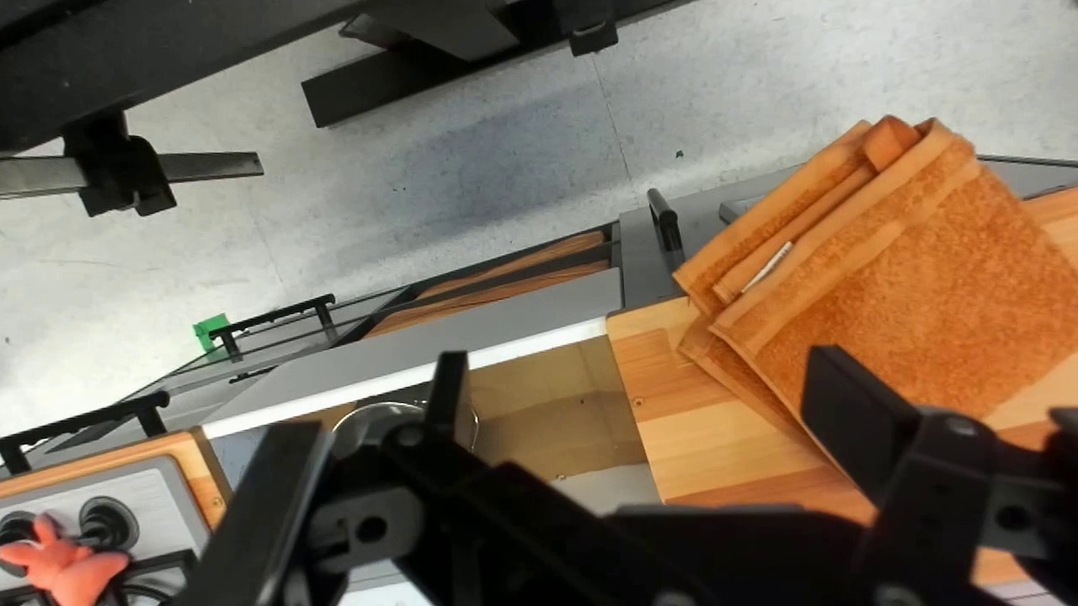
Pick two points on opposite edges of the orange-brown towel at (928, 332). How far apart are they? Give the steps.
Real size ≈ 15.0 cm
Edges: (823, 219), (995, 405)
Size in pixels = √((995 - 823)² + (405 - 219)²) = 253 px
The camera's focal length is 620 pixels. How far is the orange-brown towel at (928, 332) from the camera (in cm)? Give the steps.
Depth = focal length × real size / size in pixels = 620 × 15.0 / 253 = 36.8 cm
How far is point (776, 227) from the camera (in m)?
0.382
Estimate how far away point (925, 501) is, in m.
0.088
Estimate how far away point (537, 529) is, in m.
0.083
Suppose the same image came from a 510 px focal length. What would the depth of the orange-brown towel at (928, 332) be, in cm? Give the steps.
Depth = focal length × real size / size in pixels = 510 × 15.0 / 253 = 30.2 cm
